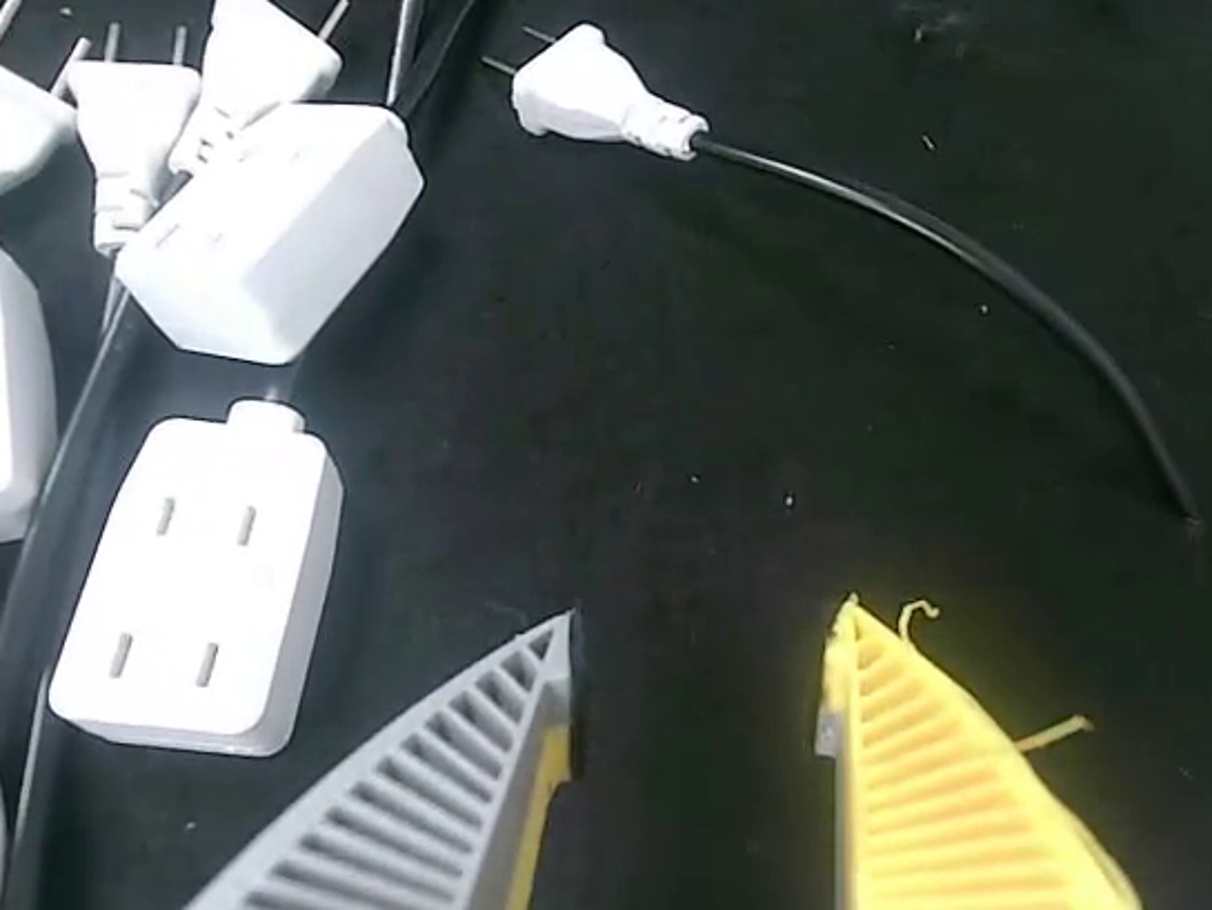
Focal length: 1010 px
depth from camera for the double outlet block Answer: 149 millimeters
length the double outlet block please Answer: 55 millimeters
